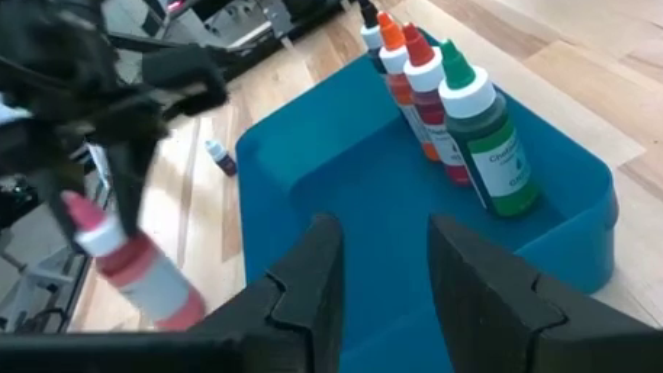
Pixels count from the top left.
- Is the width of the green-capped bottle above 2 inches? Reply YES or NO.
- NO
